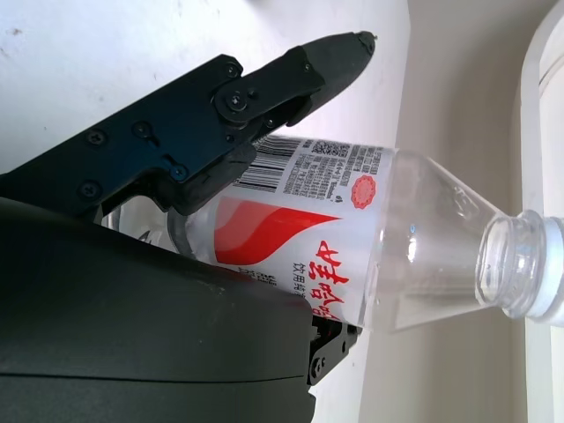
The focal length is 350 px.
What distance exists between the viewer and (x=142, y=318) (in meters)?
0.058

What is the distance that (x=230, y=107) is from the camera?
8.0cm

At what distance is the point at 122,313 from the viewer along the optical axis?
56 millimetres

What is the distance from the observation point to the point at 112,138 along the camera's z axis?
0.231ft

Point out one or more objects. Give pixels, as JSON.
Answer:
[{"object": "bottle", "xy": [352, 247]}]

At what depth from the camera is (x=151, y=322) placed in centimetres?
5.9

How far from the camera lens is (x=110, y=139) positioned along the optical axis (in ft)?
0.230

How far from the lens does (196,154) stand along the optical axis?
0.078 meters
